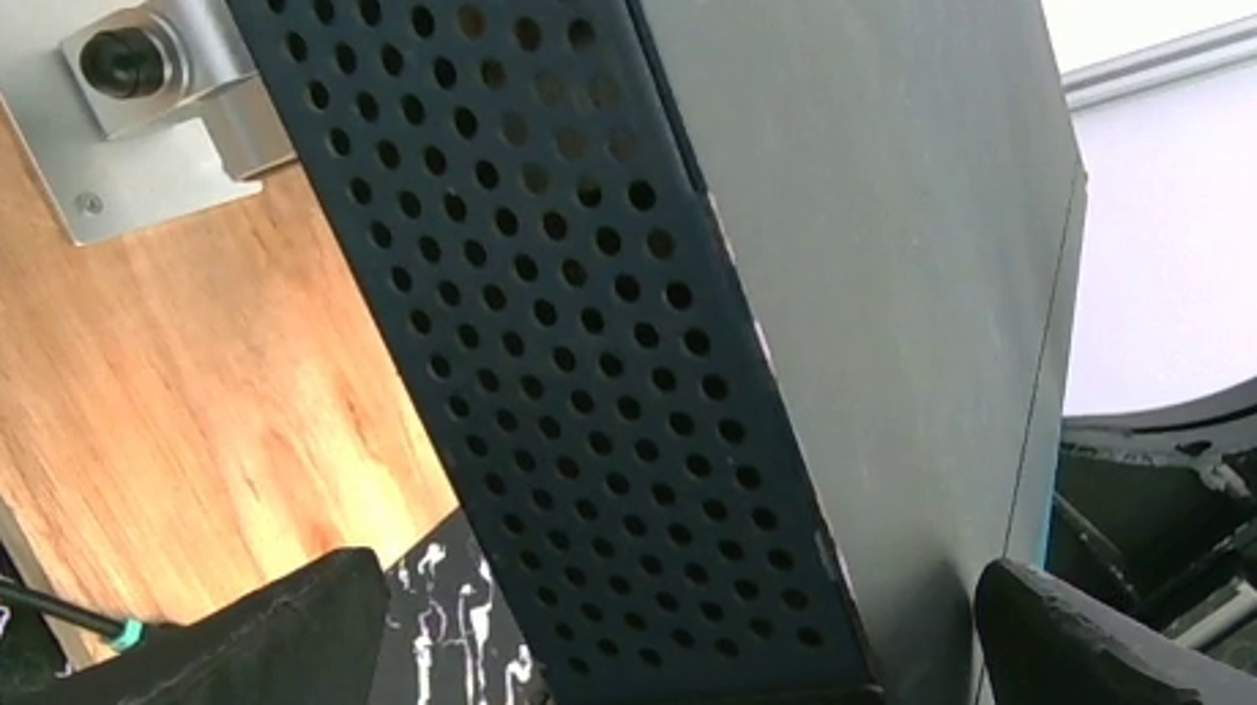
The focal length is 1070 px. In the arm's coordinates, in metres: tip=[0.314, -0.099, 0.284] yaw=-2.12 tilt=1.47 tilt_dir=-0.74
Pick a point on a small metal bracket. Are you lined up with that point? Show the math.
Small metal bracket: at (170, 151)
Going straight down, the gripper lands at: (679, 585)
Error right in the image ≈ 0.060 m, after correcting for the viewing angle (in raw pixels, the point is left of the landing spot)
Error up in the image ≈ 0.239 m
Image right, in the arm's axes = (cos(yaw), sin(yaw)) = (cos(-2.12), sin(-2.12)) = (-0.522, -0.853)
Image up, in the arm's axes = (-sin(yaw), cos(yaw)) = (0.853, -0.522)
Move = error right × image right + error up × image up = 0.060 × (-0.522, -0.853) + 0.239 × (0.853, -0.522) = (0.173, -0.176) m
Target = tip + move = (0.314, -0.099) + (0.173, -0.176) = (0.487, -0.275) m
Length of the move = √(0.173² + (-0.176)²) = 0.247 m
Lined up (within 0.02 m)? 0.247 ≥ 0.02, so no
